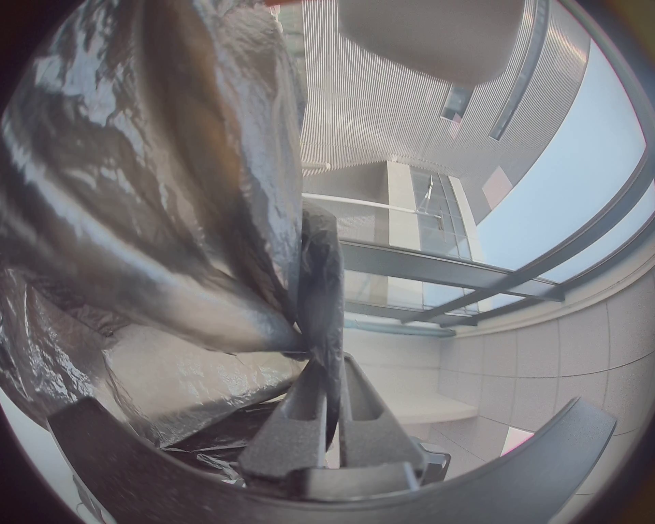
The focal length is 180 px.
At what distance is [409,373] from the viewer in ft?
8.560

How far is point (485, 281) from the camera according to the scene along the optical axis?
932 mm

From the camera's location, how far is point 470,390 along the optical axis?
69.11 inches

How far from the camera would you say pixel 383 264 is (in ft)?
3.268

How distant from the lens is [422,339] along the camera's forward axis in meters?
2.824

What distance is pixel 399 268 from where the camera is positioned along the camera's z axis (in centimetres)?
98.4

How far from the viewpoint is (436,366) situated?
2.632 metres

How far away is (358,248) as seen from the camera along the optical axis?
3.346 feet

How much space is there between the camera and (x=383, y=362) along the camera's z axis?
269.9 centimetres
